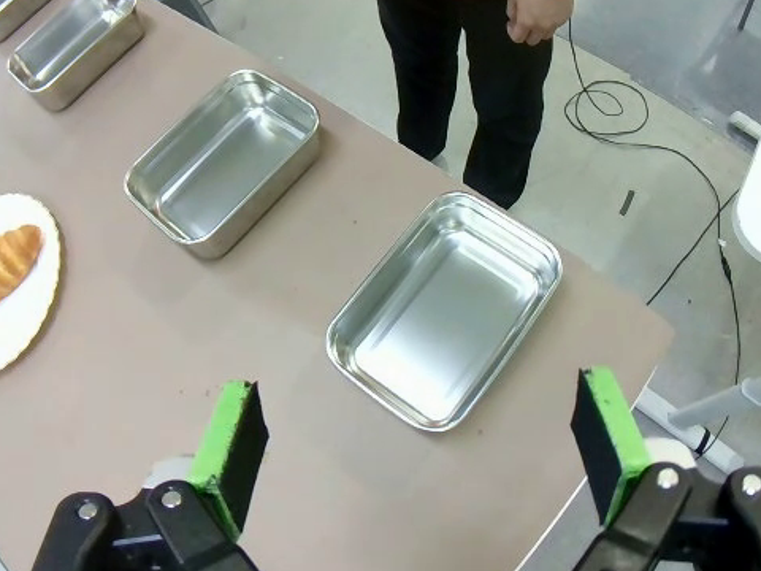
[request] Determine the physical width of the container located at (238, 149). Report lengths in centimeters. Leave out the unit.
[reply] 19.2
